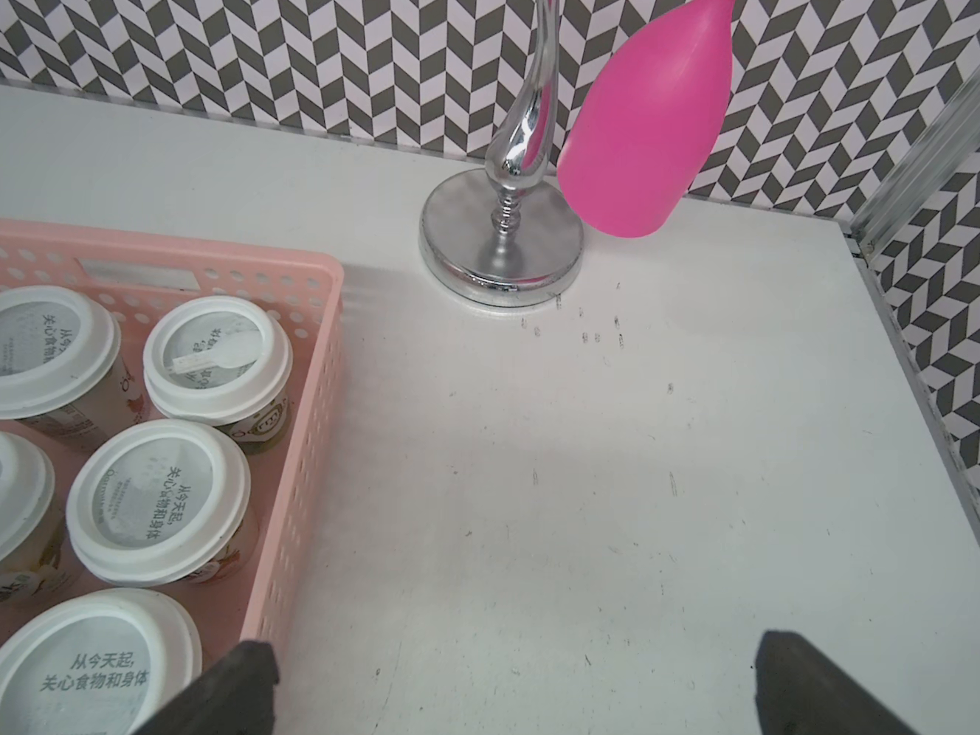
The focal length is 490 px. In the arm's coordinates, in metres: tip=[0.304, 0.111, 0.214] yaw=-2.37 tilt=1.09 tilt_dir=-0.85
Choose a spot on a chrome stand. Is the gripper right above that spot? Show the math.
Chrome stand: at (500, 228)
Going straight down, the gripper lands at: (447, 717)
Offset right in the picture ≈ 0.029 m
Offset up in the picture ≈ 0.329 m
Picture right, in the arm's axes = (cos(yaw), sin(yaw)) = (cos(-2.37), sin(-2.37)) = (-0.717, -0.697)
Picture up, in the arm's axes = (-sin(yaw), cos(yaw)) = (0.697, -0.717)
Move = offset right × picture right + offset up × picture up = 0.029 × (-0.717, -0.697) + 0.329 × (0.697, -0.717) = (0.209, -0.256) m
Goal = tip + move = (0.304, 0.111) + (0.209, -0.256) = (0.513, -0.145) m
Length of the move = √(0.209² + (-0.256)²) = 0.330 m
Lined up (within 0.02 m)? 0.330 ≥ 0.02, so no
